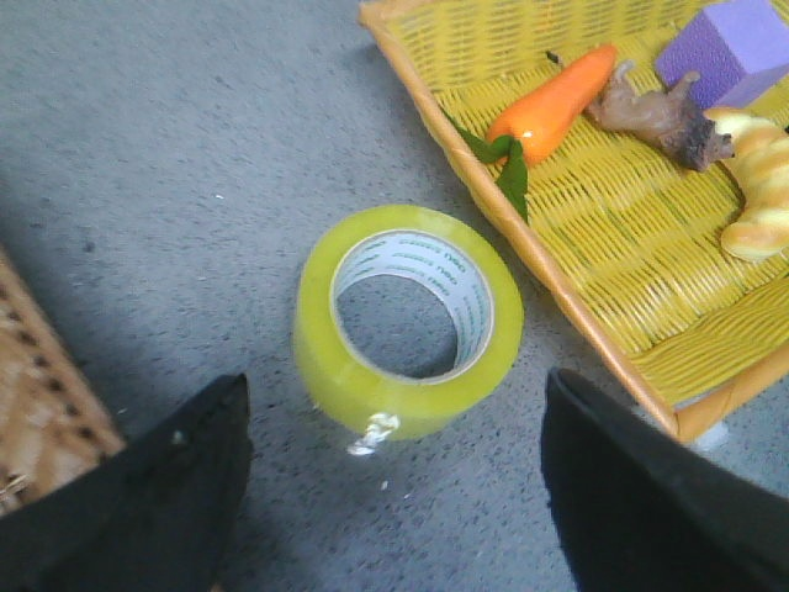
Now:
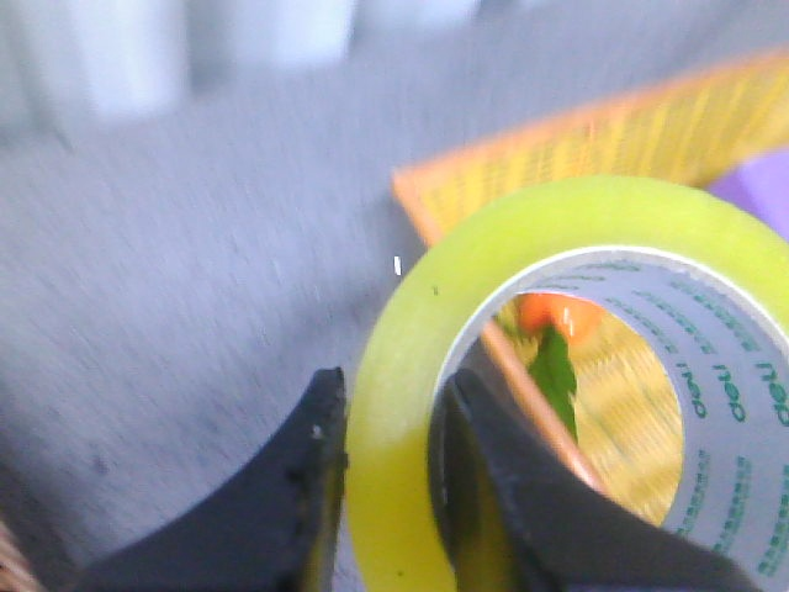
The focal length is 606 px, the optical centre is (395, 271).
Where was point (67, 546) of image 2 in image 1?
[61, 308]
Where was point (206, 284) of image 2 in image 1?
[191, 107]
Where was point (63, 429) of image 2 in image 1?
[59, 216]
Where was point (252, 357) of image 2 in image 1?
[233, 168]
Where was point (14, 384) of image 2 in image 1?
[15, 179]
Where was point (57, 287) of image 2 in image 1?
[54, 105]
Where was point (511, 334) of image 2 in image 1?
[483, 153]
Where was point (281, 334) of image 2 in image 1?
[262, 152]
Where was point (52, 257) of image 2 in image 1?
[49, 80]
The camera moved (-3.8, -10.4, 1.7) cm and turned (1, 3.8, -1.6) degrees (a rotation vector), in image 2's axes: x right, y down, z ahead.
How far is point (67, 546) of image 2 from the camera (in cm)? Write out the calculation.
In image 1: (61, 308)
Lens distortion: small
Without the rotation = (61, 308) rotated by (-1, -3.8, 1.6) degrees = (5, 310)
Shift in y = 310 - 546 = -236 px
Pixels from centre = 310 - 271 = 39 px
Depth = (focal length * move down - pixels from centre * move ahead) / shift = (606 * (-10.4) - 39 * 1.7) / (-236) = (-6302.4 - 66.3) / (-236) = -6368.7 / (-236) = 27.0 cm
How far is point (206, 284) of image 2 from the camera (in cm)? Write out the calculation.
In image 1: (191, 107)
Lens distortion: small
Without the rotation = (191, 107) rotated by (-1, -3.8, 1.6) degrees = (151, 108)
Shift in y = 108 - 284 = -176 px
Pixels from centre = 108 - 271 = -163 px
Depth = (focal length * move down - pixels from centre * move ahead) / shift = (606 * (-10.4) - (-163) * 1.7) / (-176) = (-6302.4 - (-277.1)) / (-176) = -6025.3 / (-176) = 34.2 cm
